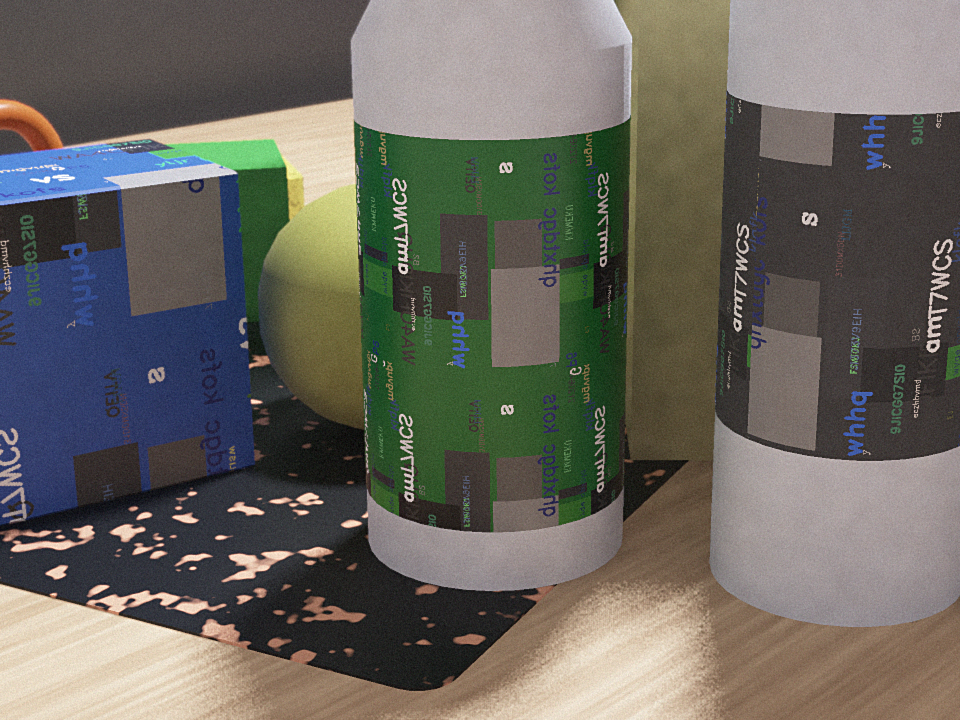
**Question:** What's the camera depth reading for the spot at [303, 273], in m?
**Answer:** roughly 0.447 metres

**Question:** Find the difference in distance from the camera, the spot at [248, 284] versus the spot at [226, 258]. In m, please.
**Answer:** roughly 0.151 metres

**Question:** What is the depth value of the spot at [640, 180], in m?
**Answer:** roughly 0.431 metres

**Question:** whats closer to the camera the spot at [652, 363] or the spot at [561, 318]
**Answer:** the spot at [561, 318]

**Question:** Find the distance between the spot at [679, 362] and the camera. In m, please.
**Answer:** roughly 0.446 metres

